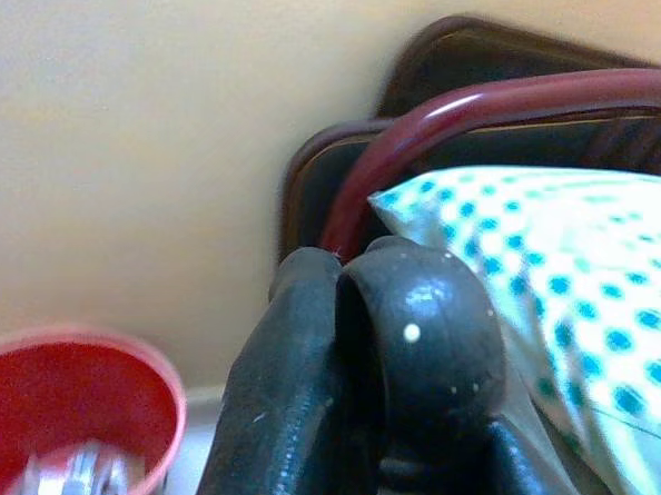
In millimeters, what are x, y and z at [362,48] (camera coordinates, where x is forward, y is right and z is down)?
(499, 36, -225)

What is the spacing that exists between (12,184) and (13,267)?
113 millimetres

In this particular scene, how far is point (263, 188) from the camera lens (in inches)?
22.28

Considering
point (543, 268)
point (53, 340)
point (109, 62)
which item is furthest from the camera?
point (53, 340)

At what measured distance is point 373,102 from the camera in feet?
1.788

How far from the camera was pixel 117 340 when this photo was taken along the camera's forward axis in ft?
2.013

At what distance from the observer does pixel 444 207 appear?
42.4 cm

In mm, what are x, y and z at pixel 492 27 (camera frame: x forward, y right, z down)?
(527, 193, -263)

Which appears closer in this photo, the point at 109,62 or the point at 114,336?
the point at 109,62

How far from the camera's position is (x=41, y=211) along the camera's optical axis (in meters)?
0.491

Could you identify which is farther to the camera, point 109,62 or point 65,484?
point 65,484

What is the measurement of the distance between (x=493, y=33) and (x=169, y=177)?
0.419 meters

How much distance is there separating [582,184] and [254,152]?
35.6cm

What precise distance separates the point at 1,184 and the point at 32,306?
0.578 feet

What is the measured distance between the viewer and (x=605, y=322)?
31.6 centimetres

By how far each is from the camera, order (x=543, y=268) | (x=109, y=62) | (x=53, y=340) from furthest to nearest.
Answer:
(x=53, y=340), (x=109, y=62), (x=543, y=268)

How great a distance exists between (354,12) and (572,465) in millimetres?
459

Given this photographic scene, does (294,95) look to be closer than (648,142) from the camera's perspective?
Yes

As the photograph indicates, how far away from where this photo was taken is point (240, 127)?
50.7cm

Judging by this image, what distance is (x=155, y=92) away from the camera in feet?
1.494

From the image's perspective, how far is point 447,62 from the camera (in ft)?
1.725

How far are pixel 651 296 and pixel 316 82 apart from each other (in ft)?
1.242

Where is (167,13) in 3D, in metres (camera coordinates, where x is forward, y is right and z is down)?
(0.417, -0.155, -0.222)
